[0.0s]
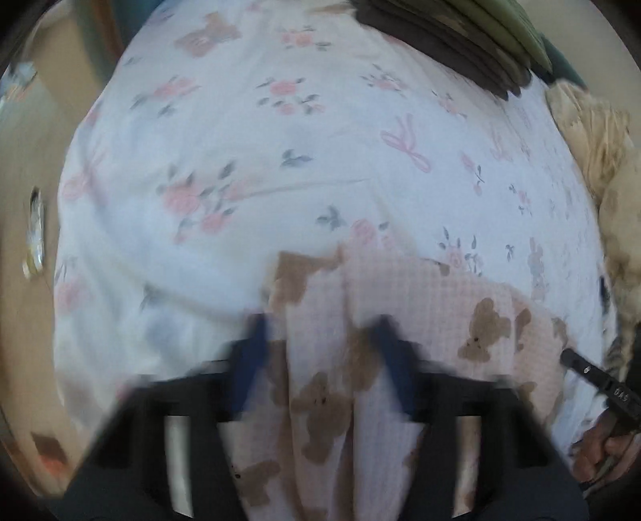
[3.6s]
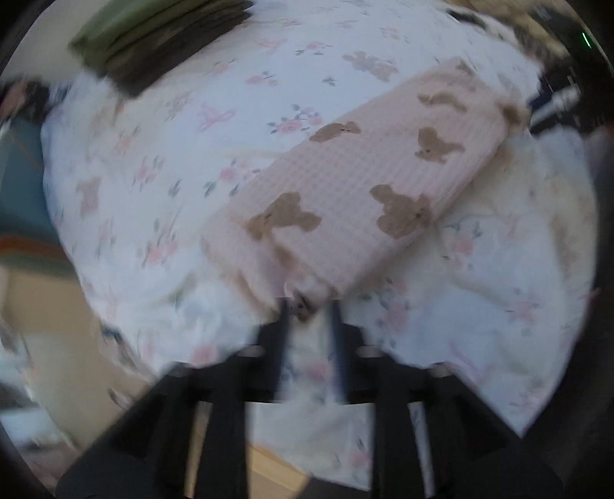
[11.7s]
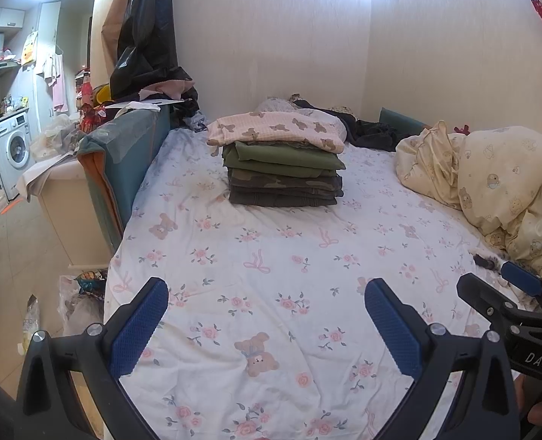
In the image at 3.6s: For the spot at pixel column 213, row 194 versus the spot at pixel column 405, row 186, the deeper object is the spot at pixel column 213, row 194.
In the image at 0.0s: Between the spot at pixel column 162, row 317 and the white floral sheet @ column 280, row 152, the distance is 118 millimeters.
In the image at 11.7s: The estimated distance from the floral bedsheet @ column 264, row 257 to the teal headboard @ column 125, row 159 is 358 millimeters.
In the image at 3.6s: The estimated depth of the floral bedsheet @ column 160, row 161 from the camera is 235 millimeters.
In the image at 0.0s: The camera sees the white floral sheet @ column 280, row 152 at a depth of 145 millimeters.
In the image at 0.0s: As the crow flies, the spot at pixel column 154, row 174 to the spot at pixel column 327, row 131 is 120 millimeters.
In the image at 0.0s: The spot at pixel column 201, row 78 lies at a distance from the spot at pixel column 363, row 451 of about 282 millimeters.
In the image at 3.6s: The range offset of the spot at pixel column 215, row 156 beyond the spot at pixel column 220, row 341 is 56 millimeters.
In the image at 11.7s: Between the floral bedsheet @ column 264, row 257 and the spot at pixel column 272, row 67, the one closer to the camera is the floral bedsheet @ column 264, row 257.
